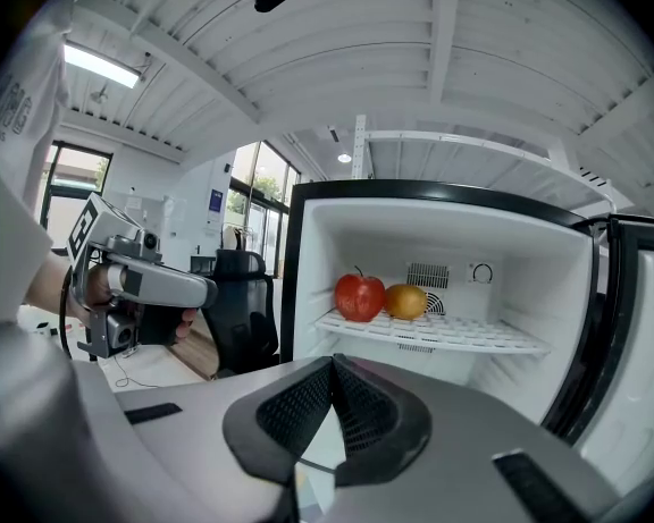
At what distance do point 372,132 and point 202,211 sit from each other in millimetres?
3267

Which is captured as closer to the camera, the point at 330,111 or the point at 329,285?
the point at 329,285

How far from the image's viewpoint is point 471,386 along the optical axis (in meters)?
0.261

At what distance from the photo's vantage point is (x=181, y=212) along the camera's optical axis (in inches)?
92.95

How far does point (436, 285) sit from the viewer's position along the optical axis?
314 millimetres

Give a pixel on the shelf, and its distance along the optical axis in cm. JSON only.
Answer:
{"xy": [481, 336], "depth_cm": 18.5}

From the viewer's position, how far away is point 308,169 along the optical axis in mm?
5872

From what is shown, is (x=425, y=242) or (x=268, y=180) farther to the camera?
(x=268, y=180)

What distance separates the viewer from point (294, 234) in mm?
199

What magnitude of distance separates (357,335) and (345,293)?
5.9 cm

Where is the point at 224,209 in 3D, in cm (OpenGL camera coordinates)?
(-216.1, 110.9, -325.3)

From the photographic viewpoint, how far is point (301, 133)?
4043 millimetres

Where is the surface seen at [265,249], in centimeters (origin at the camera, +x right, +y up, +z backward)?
(-183.5, 37.7, -493.4)

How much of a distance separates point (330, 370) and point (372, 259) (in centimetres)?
29.0

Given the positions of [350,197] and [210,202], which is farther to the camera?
[210,202]

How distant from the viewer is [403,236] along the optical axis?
27.2cm

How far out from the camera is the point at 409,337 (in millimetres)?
191

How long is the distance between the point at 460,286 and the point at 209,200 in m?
3.829
